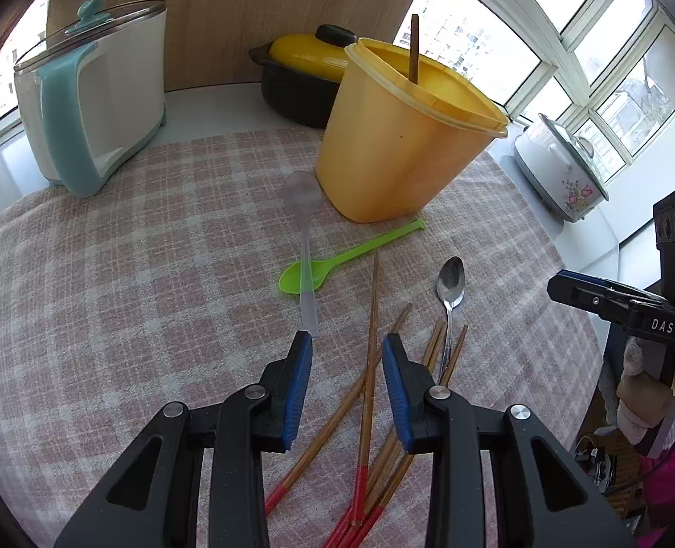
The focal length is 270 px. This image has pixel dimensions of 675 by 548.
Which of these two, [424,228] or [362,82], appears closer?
[362,82]

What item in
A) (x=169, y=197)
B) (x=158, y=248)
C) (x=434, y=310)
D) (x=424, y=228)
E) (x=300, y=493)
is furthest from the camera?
(x=424, y=228)

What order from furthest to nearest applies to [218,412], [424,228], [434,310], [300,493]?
1. [424,228]
2. [434,310]
3. [300,493]
4. [218,412]

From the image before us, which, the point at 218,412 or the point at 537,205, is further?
the point at 537,205

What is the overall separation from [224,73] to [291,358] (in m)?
0.404

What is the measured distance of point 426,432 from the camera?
64mm

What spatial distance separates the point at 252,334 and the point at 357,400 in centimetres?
8.6

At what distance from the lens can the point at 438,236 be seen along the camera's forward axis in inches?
11.35

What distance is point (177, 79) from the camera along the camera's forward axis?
26.2cm

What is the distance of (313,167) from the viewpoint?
10.72 inches

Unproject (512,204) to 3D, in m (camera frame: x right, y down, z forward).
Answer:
(0.309, -0.124, 0.406)

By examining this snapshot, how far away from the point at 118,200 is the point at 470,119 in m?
0.288

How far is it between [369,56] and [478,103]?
140mm

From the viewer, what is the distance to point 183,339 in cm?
16.0

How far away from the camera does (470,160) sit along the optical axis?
0.693 feet

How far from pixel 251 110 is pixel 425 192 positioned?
238 mm

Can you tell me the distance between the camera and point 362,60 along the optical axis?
0.463ft

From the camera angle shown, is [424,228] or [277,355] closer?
[277,355]

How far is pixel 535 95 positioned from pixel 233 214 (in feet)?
3.898

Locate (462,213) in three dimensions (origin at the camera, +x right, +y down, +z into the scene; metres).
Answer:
(0.163, -0.079, 0.327)

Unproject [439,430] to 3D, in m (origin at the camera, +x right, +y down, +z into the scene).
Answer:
(0.028, 0.044, 0.064)

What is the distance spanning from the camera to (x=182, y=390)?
14.5 cm

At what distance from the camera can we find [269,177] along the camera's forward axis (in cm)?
24.5
